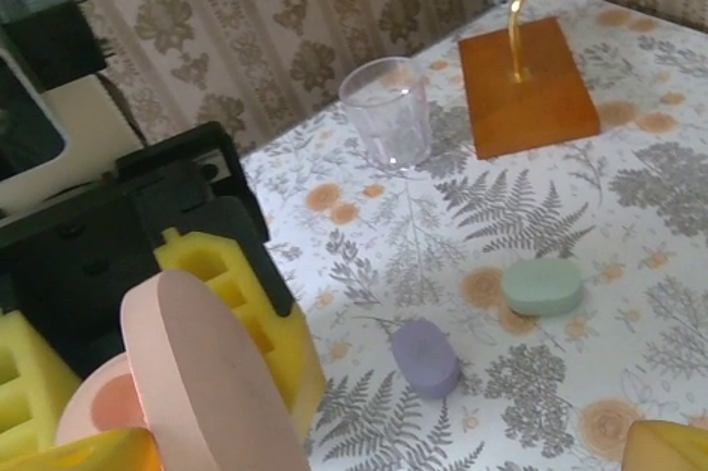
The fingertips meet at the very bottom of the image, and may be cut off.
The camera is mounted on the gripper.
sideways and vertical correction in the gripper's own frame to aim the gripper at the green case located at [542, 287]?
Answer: The sideways and vertical offset from the gripper's axis to the green case located at [542, 287] is 118 mm to the right and 149 mm down.
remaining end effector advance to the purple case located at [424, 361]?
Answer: The remaining forward travel before the fingers are even with the purple case located at [424, 361] is 270 mm.
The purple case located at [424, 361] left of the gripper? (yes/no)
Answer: no
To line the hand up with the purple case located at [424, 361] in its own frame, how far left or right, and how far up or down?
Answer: In the end effector's frame, pointing the fingers straight at the purple case located at [424, 361] calls for a shift of 29 mm to the right and 189 mm down.
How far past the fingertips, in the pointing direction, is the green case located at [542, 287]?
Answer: The axial distance from the jaws to the green case located at [542, 287] is 303 mm.
